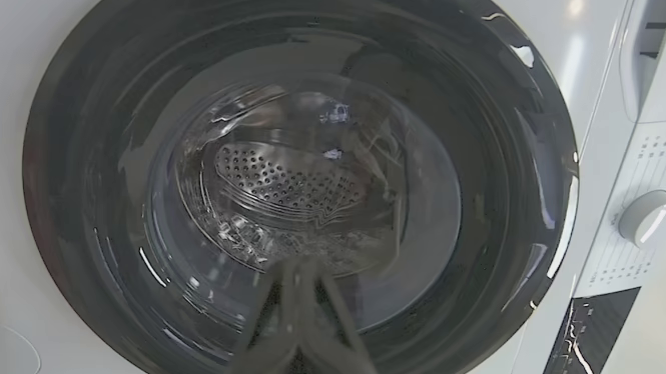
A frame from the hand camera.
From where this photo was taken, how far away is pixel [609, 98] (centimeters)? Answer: 41.3 cm
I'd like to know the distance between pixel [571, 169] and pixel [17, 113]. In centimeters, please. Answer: 48.0 cm
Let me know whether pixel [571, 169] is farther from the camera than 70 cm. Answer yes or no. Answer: no
